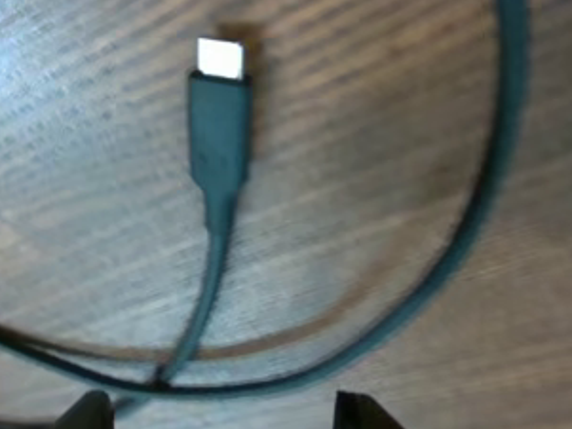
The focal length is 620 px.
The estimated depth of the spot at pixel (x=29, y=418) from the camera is 183 mm.
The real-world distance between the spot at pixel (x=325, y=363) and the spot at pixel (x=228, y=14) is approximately 87 mm.
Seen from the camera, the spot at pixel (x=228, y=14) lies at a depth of 110 mm.
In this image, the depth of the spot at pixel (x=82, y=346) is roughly 163 mm.
